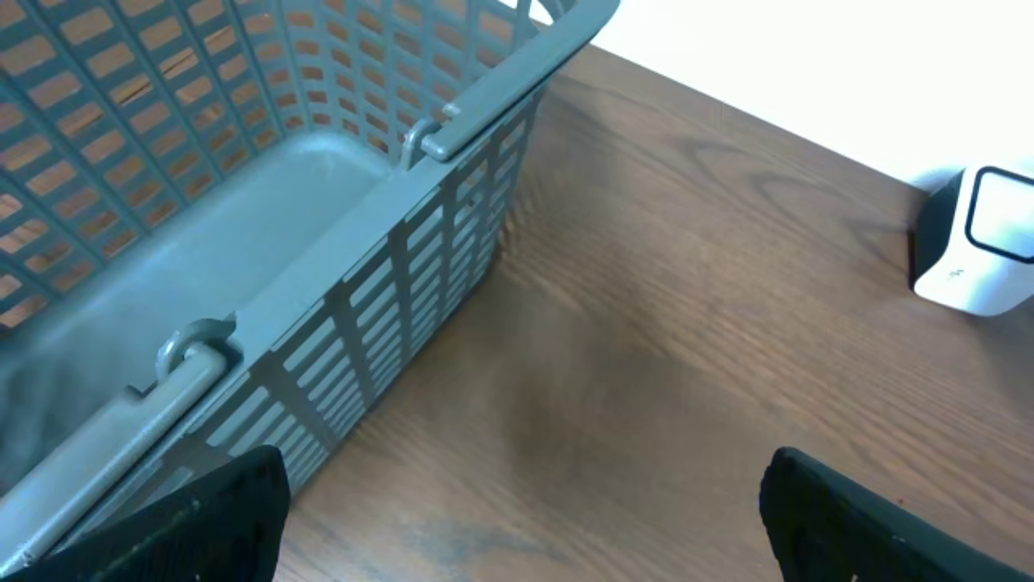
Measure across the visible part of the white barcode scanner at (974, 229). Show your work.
Real size ≈ 13.8 cm
Endpoints: (974, 167), (974, 312)
Size in the image = 312 - 167 = 145 px
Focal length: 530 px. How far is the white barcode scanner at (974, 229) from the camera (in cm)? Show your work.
Depth = focal length · real size / size in the image = 530 · 13.8 / 145 = 50.4 cm
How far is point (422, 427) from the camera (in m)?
0.41
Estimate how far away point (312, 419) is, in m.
0.28
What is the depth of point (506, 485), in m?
0.40
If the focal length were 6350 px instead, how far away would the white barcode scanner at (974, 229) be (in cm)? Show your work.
Depth = focal length · real size / size in the image = 6350 · 13.8 / 145 = 604.3 cm
